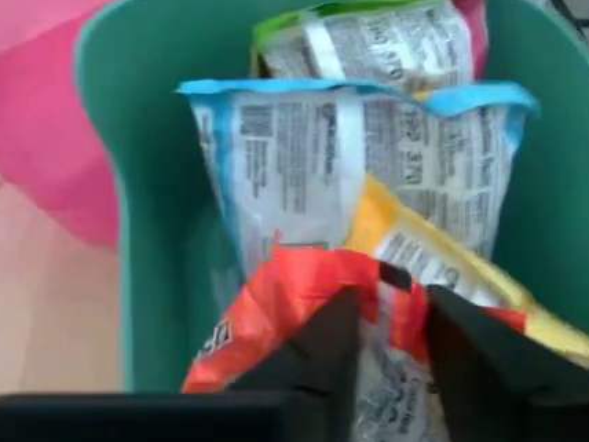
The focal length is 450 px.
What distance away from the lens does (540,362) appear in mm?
62

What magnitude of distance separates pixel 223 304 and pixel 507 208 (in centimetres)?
14.6

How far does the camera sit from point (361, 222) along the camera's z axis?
14.7 cm

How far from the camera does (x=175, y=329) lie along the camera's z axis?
197 mm

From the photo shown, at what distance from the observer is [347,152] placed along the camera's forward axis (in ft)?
0.502

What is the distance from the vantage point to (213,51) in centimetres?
18.8

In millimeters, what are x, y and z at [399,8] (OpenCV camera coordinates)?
(42, -84, 172)

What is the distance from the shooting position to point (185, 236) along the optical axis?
0.777 feet

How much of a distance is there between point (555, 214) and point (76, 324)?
22.7cm

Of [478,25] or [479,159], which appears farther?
[478,25]

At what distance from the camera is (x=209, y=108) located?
0.160 metres

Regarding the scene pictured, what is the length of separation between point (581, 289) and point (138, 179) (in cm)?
18.7

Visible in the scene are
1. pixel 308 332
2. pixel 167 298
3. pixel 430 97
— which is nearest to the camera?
pixel 308 332

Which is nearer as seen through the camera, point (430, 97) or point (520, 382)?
point (520, 382)

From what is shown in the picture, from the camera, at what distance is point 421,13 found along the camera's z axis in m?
0.171

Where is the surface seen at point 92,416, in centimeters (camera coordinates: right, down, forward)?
(-1.6, 1.5, 3.7)

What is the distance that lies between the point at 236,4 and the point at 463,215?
0.120 metres
